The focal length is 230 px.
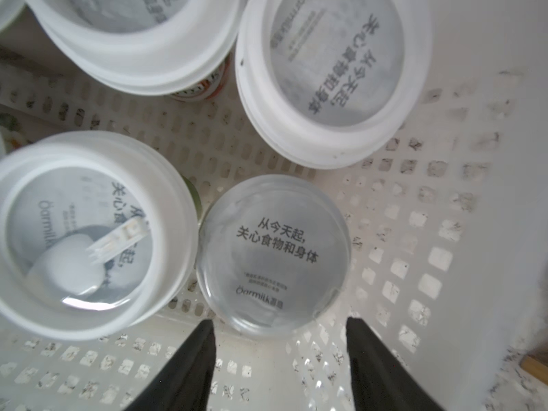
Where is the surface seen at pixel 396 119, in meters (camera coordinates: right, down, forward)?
(0.039, -0.025, 0.073)

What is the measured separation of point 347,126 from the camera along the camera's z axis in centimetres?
7.2

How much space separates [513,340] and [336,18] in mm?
281

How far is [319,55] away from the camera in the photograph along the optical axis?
69 mm

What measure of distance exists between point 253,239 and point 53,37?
0.093m

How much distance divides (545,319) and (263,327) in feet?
0.855

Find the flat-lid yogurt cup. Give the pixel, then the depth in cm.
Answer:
[274, 256], 10.5 cm

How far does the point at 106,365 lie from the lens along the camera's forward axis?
135 mm

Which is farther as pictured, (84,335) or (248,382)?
(248,382)

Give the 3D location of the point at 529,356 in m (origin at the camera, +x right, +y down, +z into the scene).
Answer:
(0.223, 0.123, 0.200)

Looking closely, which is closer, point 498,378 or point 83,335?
point 83,335

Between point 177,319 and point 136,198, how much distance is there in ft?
0.402

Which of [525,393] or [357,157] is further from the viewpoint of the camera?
[525,393]

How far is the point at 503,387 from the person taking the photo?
0.668 ft

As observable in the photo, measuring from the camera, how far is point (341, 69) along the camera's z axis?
2.75 inches

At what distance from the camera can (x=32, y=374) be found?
0.120 meters

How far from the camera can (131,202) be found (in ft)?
0.276

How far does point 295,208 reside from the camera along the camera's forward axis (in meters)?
0.103
